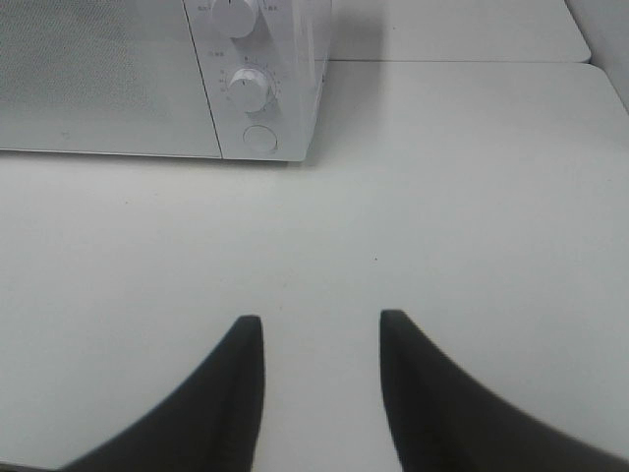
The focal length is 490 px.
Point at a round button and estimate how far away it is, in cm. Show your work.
Location: (258, 138)
Endpoints: (244, 139), (276, 139)
Span in the image = 276 - 244 = 32 px
True span ~ 3.4 cm
Depth = focal length * true span / span in the image = 490 * 3.4 / 32 = 52.1 cm
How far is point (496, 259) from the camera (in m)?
0.44
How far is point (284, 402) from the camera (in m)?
0.36
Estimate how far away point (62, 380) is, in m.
0.38
